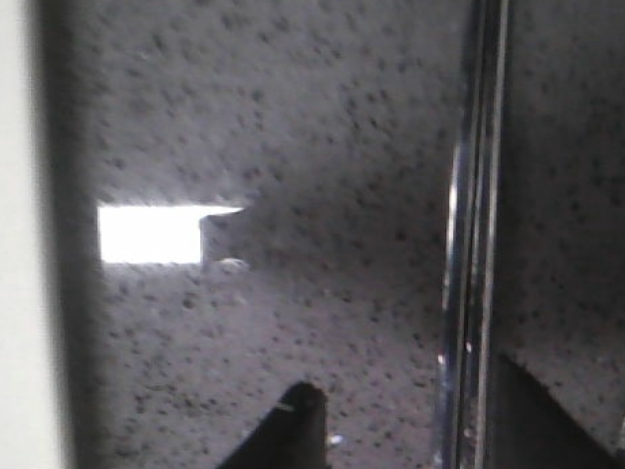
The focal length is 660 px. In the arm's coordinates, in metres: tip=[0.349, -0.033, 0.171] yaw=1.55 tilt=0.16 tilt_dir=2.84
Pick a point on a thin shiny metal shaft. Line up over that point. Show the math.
Thin shiny metal shaft: at (467, 296)
Going straight down, the gripper lands at: (405, 325)
Error right in the picture ≈ 0.016 m
Error up in the picture ≈ 0.007 m
Picture right, in the arm's axes = (cos(yaw), sin(yaw)) = (cos(1.55), sin(1.55)) = (0.021, 1.000)
Picture up, in the arm's axes = (-sin(yaw), cos(yaw)) = (-1.000, 0.021)
Move = error right · picture right + error up · picture up = 0.016 · (0.021, 1.000) + 0.007 · (-1.000, 0.021) = (-0.007, 0.016) m
New position = tip + move = (0.349, -0.033) + (-0.007, 0.016) = (0.342, -0.017) m
Length of the move = √((-0.007)² + 0.016²) = 0.017 m
Already lined up (within 0.02 m)? 0.017 < 0.02, so yes
